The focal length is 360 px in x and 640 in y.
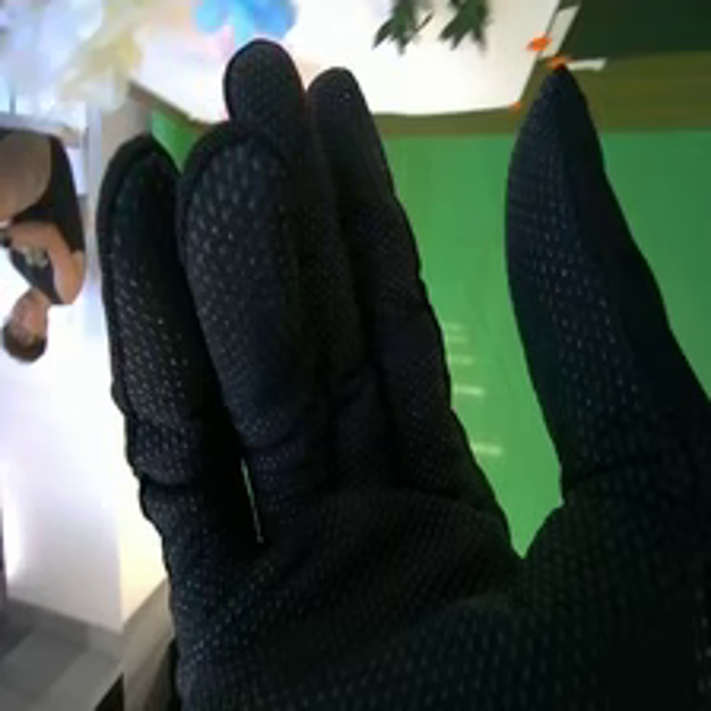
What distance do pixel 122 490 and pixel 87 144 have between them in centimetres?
135.7

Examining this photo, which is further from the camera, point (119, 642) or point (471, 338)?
point (119, 642)

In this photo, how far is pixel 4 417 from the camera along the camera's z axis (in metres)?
2.57

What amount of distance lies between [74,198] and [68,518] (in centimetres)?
135.4

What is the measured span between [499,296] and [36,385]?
10.350ft

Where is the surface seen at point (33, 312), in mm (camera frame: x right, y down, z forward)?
(-1947, -136, 2126)

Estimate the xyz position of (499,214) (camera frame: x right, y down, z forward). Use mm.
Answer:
(270, -150, 686)

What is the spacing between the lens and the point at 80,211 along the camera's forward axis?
2257mm

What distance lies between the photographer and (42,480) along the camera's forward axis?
2.58m

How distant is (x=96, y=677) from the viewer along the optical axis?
2580 mm

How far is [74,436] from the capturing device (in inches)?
99.52

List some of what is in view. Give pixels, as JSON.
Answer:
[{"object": "blurred blue flower", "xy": [245, 14]}]

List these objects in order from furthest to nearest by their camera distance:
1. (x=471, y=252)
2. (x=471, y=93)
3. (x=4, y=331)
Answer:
(x=4, y=331)
(x=471, y=252)
(x=471, y=93)

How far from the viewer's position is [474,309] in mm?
704

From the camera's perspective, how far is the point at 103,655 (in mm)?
2696

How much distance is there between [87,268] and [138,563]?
130.0cm

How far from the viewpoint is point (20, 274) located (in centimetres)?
205.8

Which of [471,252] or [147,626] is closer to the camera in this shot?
[471,252]
